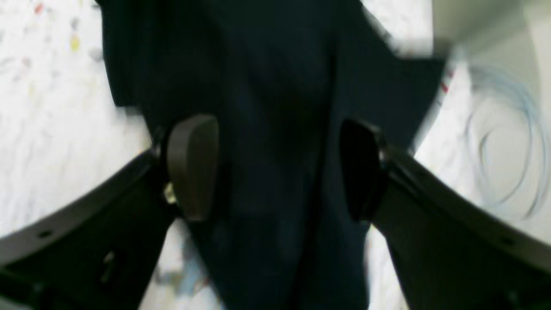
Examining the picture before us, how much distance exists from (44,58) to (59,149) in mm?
86

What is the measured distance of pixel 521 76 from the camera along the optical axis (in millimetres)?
289

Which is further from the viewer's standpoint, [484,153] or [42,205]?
[484,153]

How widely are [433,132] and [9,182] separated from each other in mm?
416

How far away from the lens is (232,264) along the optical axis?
182 mm

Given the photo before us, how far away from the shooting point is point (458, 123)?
0.272 metres

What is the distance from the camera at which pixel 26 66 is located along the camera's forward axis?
8.26 inches

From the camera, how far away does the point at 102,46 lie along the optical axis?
0.221 metres

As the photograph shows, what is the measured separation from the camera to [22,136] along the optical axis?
8.01 inches

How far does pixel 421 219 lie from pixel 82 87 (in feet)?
0.907

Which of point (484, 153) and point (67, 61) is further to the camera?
point (484, 153)

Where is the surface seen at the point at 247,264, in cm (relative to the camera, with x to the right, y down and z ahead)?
(-2.2, 8.5, 18.3)

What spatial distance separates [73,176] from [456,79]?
0.411 m

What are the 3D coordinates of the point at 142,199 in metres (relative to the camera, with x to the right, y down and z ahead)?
(-0.040, 0.013, 0.071)

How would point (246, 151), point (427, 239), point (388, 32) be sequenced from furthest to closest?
point (388, 32) > point (246, 151) > point (427, 239)

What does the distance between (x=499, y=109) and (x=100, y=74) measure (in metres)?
0.439

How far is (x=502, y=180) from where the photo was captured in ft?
0.906

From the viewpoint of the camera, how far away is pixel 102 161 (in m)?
0.212

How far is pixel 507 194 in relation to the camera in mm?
276

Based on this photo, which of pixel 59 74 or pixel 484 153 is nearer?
pixel 59 74

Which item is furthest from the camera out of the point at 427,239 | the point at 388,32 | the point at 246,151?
the point at 388,32

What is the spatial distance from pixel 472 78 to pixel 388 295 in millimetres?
266

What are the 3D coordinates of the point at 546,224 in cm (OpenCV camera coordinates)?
(33.3, 8.5, 28.2)
